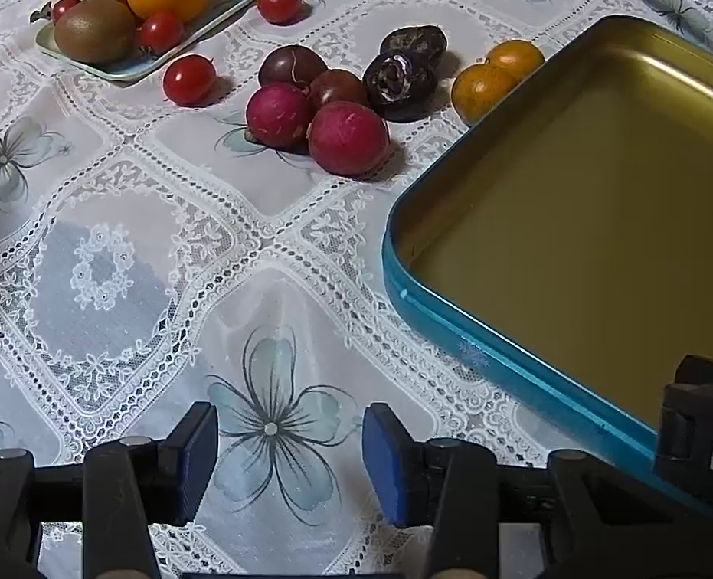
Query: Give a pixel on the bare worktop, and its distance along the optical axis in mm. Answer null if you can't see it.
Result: null
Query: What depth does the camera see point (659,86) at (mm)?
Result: about 354 millimeters
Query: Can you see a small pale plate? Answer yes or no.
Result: yes
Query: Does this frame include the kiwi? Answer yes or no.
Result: yes
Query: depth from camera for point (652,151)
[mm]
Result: about 315 millimeters
